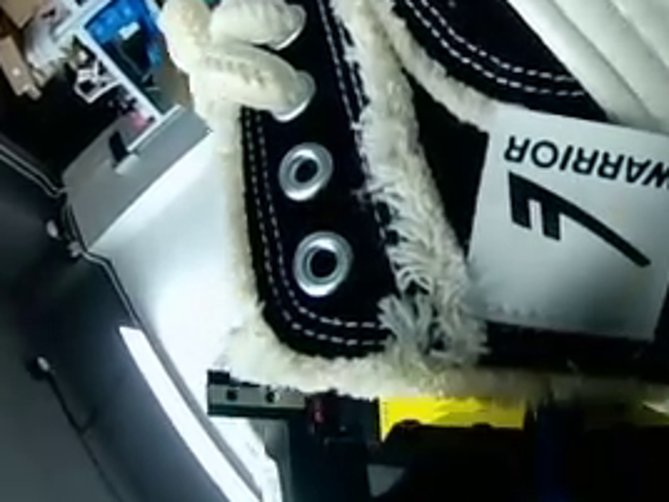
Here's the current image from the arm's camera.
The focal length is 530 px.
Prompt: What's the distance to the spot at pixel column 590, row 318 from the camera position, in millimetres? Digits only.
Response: 72

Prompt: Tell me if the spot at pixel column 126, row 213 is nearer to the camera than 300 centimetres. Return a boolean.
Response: false

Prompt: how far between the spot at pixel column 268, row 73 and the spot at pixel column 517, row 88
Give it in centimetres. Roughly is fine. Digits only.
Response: 5

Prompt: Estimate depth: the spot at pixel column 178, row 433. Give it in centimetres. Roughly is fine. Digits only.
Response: 298

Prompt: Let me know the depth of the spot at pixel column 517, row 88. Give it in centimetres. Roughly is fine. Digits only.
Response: 8

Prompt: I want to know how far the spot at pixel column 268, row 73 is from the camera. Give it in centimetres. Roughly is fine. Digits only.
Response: 10

